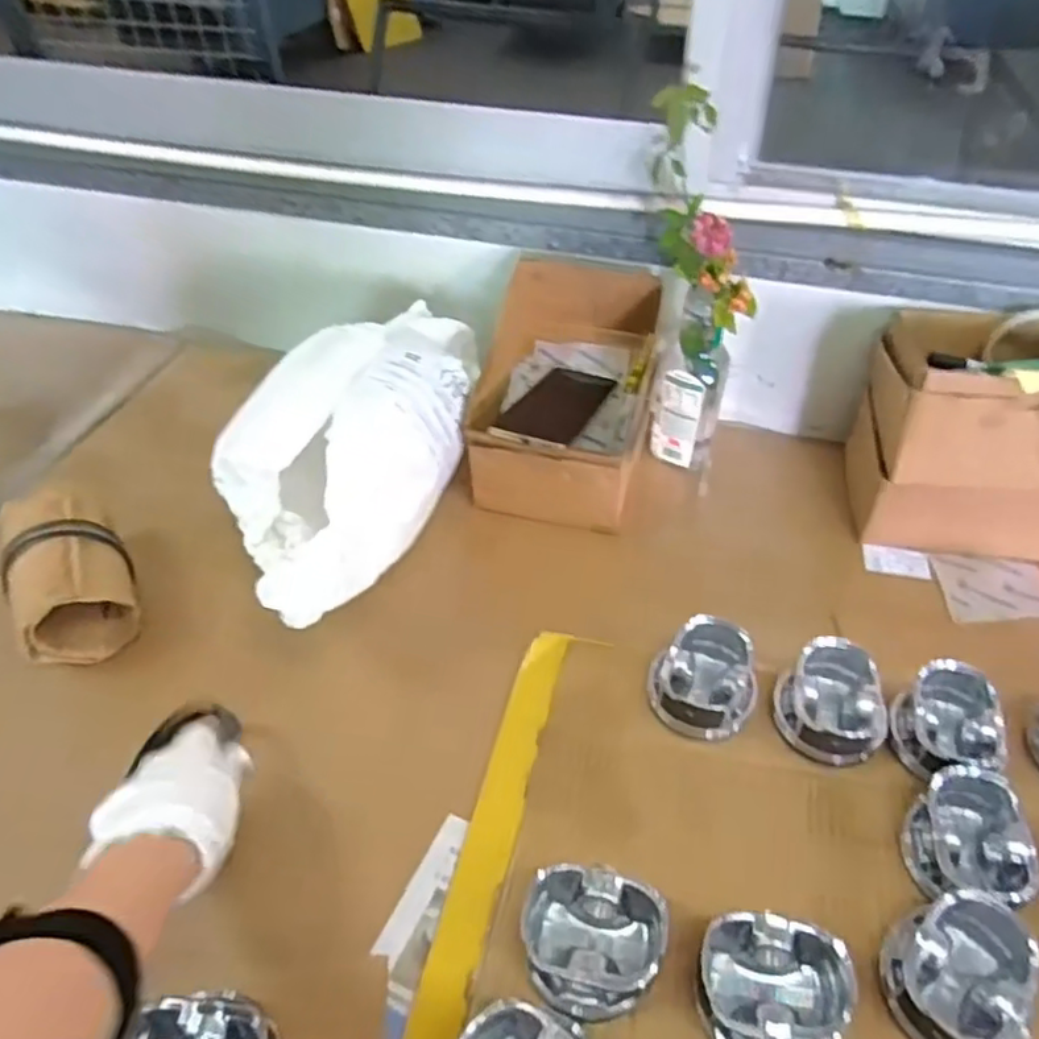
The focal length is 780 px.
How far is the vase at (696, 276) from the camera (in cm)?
72.6
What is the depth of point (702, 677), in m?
0.582
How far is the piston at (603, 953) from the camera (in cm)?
47.8
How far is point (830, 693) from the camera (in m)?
0.568
